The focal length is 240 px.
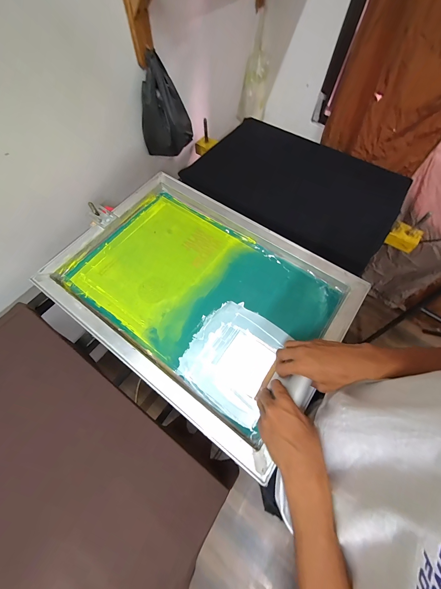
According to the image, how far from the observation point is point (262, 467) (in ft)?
1.33

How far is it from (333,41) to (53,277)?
1.20 meters

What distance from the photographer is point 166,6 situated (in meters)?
0.61

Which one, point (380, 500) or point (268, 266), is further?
point (268, 266)

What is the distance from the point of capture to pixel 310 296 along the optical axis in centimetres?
57.3

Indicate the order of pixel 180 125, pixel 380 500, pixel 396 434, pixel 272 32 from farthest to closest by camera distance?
1. pixel 272 32
2. pixel 180 125
3. pixel 396 434
4. pixel 380 500

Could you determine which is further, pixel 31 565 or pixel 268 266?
pixel 268 266

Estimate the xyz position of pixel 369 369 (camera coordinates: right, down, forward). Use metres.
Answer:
(0.206, 0.103, 0.330)

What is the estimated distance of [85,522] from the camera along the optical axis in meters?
0.39

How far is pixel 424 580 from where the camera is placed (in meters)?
0.15

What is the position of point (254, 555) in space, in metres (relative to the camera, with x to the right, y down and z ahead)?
(0.146, 1.106, 1.015)

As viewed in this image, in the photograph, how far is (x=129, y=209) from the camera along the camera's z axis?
67.5 centimetres

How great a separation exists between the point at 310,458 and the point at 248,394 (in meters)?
0.19

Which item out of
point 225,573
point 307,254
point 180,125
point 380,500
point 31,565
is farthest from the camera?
point 225,573

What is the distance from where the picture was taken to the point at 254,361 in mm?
509

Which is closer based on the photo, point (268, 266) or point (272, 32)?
point (268, 266)

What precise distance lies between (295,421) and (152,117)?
2.722 feet

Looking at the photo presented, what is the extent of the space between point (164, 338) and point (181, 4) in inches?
35.40

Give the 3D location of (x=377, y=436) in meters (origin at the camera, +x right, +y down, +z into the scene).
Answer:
(0.165, 0.149, 0.250)

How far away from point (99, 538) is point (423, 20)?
1.36 m

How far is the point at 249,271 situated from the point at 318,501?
446mm

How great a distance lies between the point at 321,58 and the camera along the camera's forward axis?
88.1 cm

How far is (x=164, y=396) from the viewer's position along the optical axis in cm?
45.5
